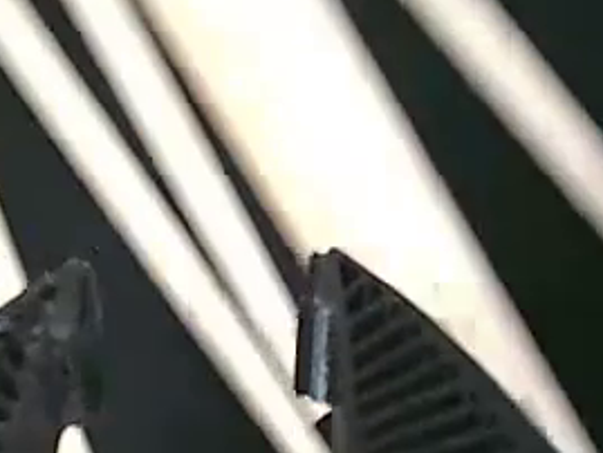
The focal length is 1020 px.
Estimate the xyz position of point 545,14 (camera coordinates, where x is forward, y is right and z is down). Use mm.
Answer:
(188, 44, -38)

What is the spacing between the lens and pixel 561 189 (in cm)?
19.5

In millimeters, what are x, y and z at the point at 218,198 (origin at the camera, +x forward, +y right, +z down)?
(177, -14, -5)

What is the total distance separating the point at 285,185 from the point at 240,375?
0.035 metres

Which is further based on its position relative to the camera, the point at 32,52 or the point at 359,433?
the point at 32,52

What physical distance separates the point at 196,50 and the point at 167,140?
0.63 inches

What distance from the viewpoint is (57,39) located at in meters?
0.165

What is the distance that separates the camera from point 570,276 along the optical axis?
0.198 meters

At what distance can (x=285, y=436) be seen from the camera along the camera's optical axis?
7.38 inches

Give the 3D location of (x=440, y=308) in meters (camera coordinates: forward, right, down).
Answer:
(0.192, 0.025, 0.015)

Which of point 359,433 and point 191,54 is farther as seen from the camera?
point 191,54

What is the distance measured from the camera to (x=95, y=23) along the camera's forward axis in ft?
0.543

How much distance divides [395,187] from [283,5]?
0.125 feet

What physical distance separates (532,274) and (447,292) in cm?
1.7

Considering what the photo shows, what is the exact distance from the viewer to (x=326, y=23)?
0.177 metres

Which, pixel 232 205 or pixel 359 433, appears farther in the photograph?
pixel 232 205

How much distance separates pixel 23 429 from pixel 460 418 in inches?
1.74

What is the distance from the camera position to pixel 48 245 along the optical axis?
0.565 feet

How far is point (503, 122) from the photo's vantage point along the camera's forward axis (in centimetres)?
18.9

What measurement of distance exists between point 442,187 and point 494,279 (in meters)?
0.020

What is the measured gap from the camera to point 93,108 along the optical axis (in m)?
0.168
